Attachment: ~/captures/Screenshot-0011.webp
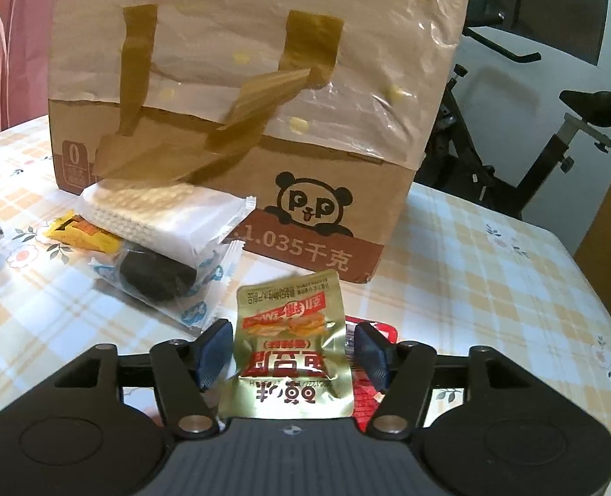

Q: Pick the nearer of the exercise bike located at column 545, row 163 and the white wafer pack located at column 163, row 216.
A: the white wafer pack
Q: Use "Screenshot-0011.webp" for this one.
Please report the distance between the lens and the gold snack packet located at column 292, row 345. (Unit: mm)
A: 133 mm
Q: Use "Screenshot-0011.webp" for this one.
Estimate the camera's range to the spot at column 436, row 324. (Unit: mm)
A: 207 mm
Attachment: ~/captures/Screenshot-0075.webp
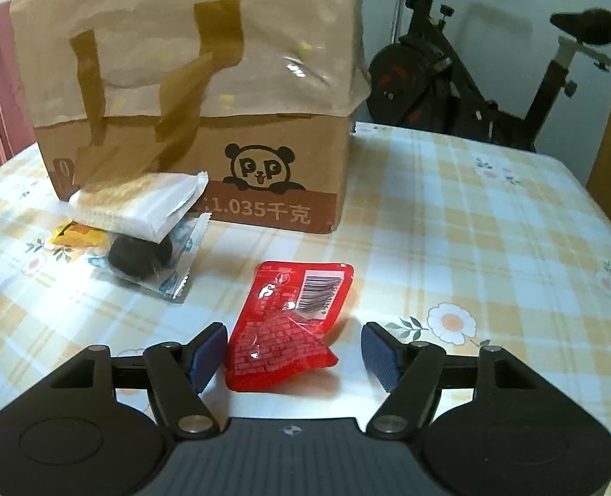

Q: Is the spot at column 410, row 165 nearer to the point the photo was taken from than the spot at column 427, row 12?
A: yes
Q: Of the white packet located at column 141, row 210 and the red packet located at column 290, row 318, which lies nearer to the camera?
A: the red packet
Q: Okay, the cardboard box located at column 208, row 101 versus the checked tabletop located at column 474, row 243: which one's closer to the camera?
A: the cardboard box
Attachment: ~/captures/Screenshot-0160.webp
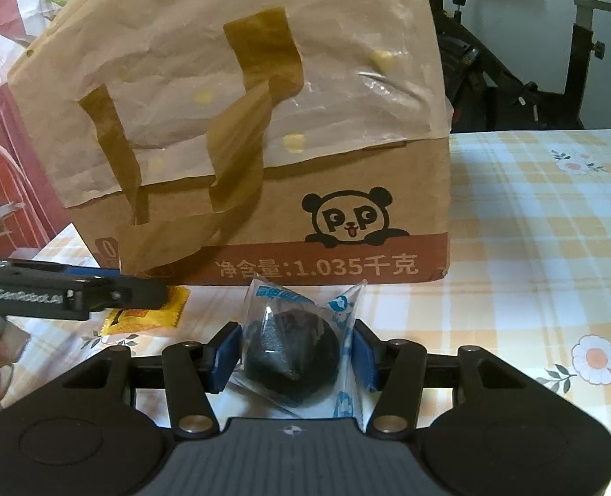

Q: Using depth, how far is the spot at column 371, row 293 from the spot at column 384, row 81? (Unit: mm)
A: 119 mm
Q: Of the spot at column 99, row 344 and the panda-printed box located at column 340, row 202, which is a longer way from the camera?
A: the spot at column 99, row 344
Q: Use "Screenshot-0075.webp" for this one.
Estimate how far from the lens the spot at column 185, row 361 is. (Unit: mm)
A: 92 mm
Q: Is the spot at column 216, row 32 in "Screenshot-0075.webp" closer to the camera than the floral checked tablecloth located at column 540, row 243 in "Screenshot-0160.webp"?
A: yes
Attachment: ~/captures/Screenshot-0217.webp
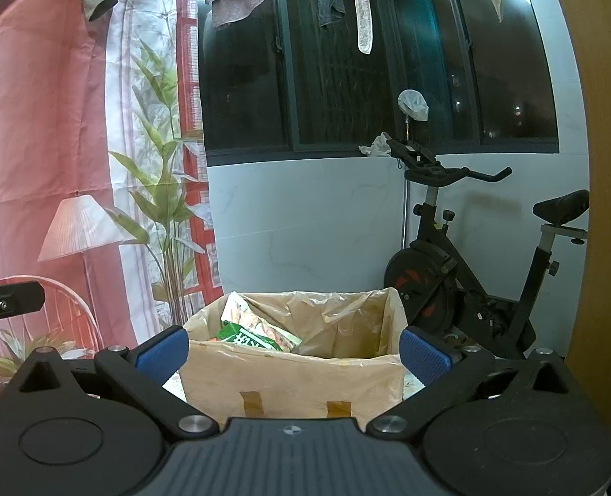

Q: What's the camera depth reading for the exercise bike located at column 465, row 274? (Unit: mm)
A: 1290 mm
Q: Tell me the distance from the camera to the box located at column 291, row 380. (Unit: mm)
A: 366 mm
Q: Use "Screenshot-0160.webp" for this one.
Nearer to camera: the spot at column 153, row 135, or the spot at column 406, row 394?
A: the spot at column 406, row 394
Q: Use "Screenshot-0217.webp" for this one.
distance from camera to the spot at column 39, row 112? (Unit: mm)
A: 467 mm
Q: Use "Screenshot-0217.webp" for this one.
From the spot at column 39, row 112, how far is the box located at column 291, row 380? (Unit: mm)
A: 684 mm
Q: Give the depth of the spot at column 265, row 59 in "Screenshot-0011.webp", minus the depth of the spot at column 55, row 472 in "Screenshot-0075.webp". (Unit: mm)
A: 124 mm
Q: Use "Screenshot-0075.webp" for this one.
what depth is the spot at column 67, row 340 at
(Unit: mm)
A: 159 mm
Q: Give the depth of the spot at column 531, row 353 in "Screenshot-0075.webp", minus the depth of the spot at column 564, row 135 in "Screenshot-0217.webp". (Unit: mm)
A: -826 mm
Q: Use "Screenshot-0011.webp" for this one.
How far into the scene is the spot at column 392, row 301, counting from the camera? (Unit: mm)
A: 219 mm
